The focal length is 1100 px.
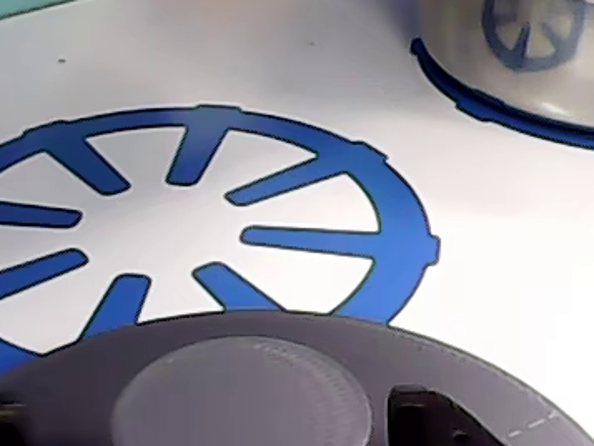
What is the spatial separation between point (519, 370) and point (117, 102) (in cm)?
11.5

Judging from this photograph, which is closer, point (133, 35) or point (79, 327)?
point (79, 327)

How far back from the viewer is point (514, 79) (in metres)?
0.220

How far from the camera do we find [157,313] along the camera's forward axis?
0.164 m

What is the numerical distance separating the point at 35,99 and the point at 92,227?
0.191 ft

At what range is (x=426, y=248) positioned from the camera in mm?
180

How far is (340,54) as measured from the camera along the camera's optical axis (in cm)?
25.5

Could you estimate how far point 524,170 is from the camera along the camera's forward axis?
0.205 metres

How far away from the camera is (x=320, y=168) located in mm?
205

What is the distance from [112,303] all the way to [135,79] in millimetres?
88

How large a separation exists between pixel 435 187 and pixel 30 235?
2.85 inches

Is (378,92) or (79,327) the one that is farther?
(378,92)

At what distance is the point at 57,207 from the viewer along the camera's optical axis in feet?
0.631

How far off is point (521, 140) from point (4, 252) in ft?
0.336

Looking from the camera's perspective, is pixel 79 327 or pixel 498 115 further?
pixel 498 115

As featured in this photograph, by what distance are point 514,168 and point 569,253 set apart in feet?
0.099

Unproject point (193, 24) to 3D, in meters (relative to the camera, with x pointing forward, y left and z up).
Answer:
(0.272, 0.026, 0.050)

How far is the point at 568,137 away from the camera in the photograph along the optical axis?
21.8 cm

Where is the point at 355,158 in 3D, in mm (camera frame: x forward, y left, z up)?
(209, -11, 12)

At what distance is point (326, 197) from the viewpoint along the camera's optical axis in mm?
196

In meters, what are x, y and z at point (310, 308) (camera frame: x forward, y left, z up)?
(0.166, -0.002, -0.013)
